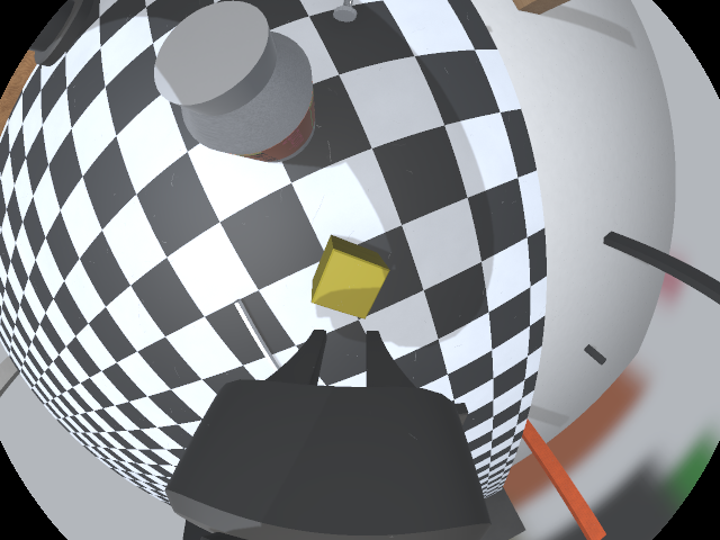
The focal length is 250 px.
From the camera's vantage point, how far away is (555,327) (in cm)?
127.8

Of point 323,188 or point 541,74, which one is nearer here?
point 323,188

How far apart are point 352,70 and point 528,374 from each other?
0.38 meters

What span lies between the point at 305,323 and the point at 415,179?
0.13m

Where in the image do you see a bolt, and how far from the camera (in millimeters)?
(345, 11), 90 millimeters

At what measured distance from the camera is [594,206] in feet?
3.25

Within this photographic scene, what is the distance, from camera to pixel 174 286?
0.486 ft

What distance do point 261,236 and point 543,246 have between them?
237 millimetres

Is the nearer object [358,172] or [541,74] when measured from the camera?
[358,172]

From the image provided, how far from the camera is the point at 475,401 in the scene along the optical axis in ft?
0.83

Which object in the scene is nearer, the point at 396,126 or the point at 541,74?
the point at 396,126

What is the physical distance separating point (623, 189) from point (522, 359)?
201.2 cm

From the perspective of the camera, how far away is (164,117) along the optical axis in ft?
0.34

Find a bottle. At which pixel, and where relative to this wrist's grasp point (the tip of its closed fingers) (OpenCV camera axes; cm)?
[239,82], offset (-1.8, -7.5, -9.3)

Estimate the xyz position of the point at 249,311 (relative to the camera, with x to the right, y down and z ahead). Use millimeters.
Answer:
(-80, 30, 165)

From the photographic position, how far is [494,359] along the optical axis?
22.8 cm

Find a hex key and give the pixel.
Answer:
[255, 334]

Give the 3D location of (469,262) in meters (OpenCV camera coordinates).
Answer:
(0.084, -0.006, 0.178)

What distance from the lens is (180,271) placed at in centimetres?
14.5

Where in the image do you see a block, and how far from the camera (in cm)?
(348, 278), 13.1 cm

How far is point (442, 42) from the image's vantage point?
0.11 m
